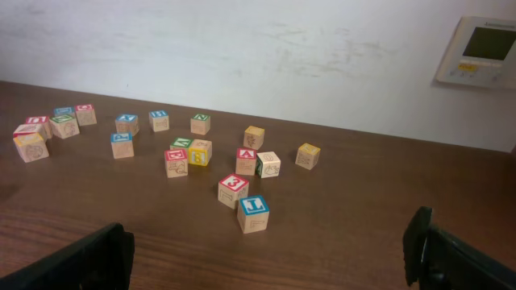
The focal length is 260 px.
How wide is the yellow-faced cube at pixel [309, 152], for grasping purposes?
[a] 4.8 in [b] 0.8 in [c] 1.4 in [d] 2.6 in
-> c
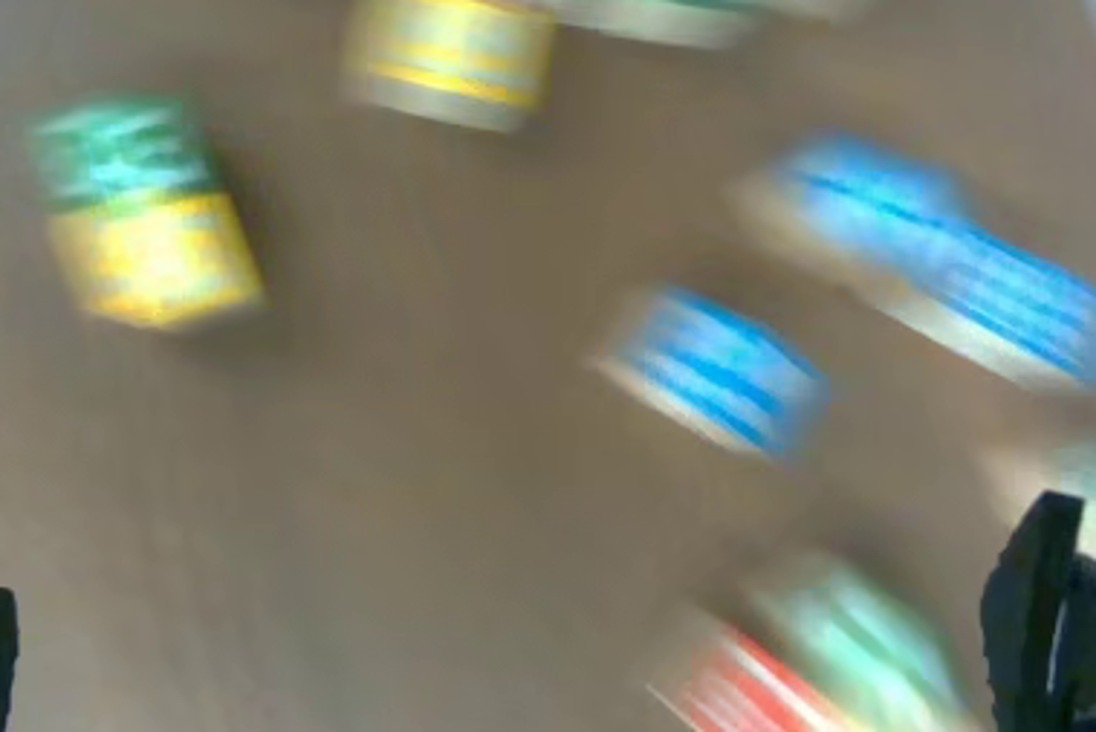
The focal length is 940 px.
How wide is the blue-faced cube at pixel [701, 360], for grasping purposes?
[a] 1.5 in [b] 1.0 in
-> a
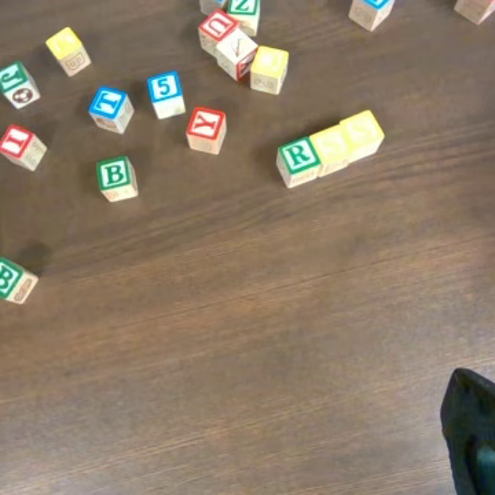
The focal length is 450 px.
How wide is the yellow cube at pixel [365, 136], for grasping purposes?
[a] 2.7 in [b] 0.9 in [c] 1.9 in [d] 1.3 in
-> d
